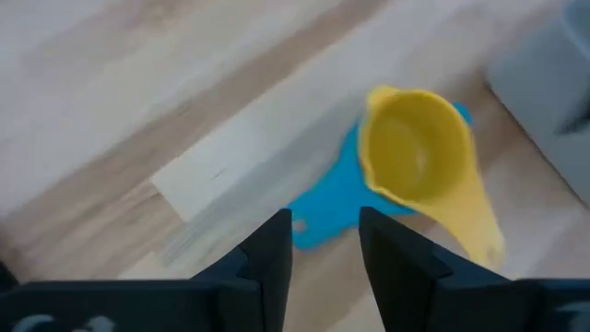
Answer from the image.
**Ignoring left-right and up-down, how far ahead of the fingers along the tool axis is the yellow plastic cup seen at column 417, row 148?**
Around 14.0 centimeters.

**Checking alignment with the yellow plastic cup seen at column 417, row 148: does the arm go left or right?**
Right.

